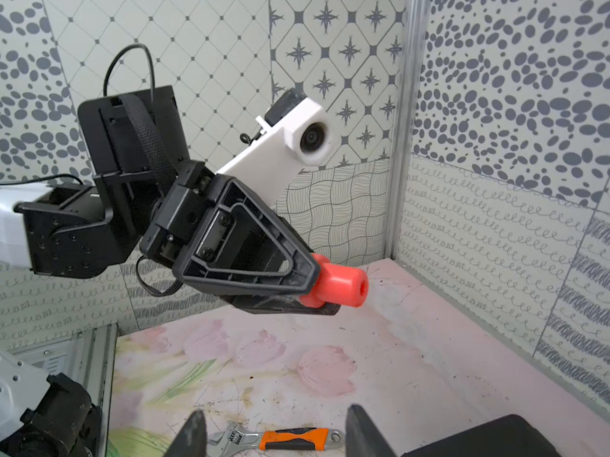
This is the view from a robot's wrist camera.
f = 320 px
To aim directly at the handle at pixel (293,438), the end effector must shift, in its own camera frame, down.
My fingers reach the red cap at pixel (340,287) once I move 3.2 cm to the right, 0.3 cm up and 6.5 cm forward.
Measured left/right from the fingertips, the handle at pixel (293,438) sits 2.9 cm to the right.
